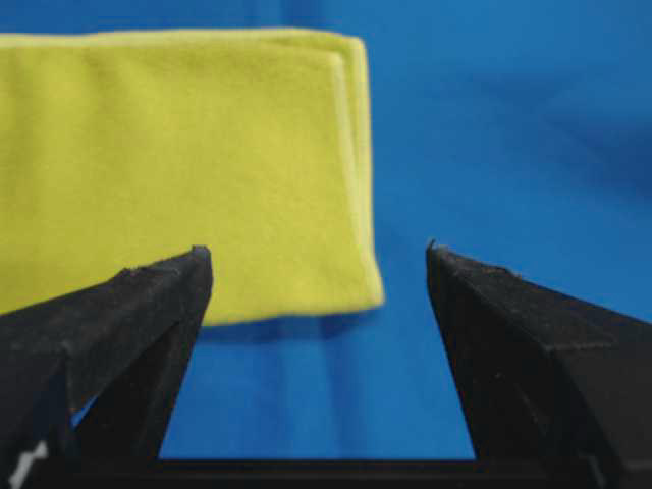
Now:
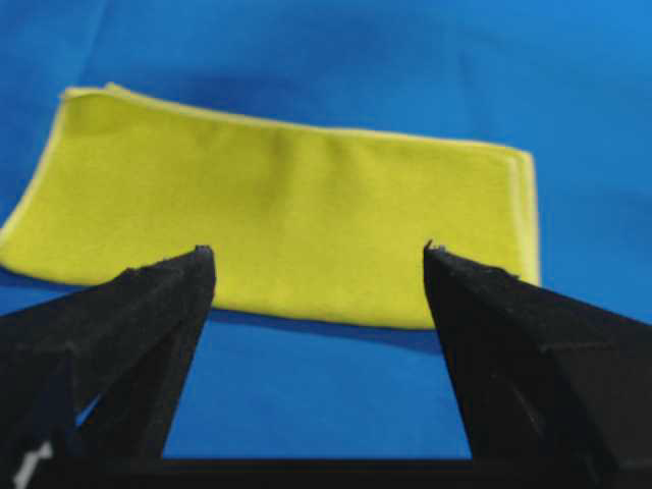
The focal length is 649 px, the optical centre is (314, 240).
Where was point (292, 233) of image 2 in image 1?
[51, 218]
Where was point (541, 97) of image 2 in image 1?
out of view
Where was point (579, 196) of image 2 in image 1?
[427, 96]
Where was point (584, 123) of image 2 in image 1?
out of view
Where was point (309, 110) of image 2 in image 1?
[56, 4]
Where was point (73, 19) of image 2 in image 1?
out of view
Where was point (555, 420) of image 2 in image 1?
on the gripper
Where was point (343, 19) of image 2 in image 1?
out of view
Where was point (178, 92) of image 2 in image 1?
out of view
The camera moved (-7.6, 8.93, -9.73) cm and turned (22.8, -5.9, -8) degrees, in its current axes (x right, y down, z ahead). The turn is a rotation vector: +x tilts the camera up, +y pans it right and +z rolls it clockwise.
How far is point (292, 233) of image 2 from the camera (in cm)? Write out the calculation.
In image 1: (51, 218)
Lens distortion: small
With the camera's turn undone = (51, 218) rotated by (-22.8, 5.9, 8) degrees = (101, 448)
Parallax in y = 448 − 233 = 215 px
Pixels from centre = 448 − 240 = 208 px
Depth = (focal length × move down − pixels from centre × move ahead) ÷ parallax = (649 × 8.93 − 208 × (-9.73)) ÷ 215 = (5795.57 − (-2023.84)) ÷ 215 = 7819.41 ÷ 215 = 36.4 cm
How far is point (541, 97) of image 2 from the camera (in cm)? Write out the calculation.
In image 1: out of view, so can't triangulate
Depth ≈ 44.1 cm
